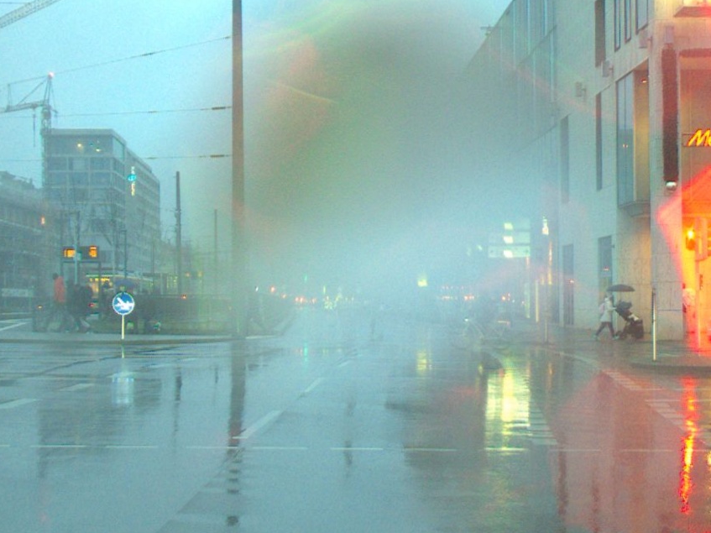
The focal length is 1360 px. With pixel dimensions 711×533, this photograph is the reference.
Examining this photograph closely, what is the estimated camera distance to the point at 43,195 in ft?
128

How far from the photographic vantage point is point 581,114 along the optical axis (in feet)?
185

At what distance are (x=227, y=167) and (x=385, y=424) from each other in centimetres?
1978

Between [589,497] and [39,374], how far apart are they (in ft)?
83.7

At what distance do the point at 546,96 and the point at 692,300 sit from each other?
1239cm

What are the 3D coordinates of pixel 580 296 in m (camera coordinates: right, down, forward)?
(9.67, 1.25, 58.06)

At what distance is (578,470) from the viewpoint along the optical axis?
56.6 metres

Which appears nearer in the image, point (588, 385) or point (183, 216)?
point (183, 216)

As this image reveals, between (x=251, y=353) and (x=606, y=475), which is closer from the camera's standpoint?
(x=251, y=353)

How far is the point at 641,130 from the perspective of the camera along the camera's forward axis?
158ft

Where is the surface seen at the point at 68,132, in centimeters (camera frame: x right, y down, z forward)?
(-820, -366, 3914)

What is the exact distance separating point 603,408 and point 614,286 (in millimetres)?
10623

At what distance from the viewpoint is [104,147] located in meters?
39.2

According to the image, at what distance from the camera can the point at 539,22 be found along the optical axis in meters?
56.0

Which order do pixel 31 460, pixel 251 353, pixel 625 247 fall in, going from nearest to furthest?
1. pixel 31 460
2. pixel 251 353
3. pixel 625 247

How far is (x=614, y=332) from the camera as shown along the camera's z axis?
184 feet

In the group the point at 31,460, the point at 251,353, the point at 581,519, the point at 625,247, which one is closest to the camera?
the point at 31,460

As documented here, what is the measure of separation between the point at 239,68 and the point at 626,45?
14269 millimetres

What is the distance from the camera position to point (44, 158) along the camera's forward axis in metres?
39.1

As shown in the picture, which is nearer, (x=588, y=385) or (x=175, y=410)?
(x=175, y=410)

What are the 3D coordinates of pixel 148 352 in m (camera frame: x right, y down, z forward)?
(-6.02, 2.37, 39.58)

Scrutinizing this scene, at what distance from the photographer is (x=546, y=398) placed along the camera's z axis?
56422mm

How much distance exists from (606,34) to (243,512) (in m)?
48.8
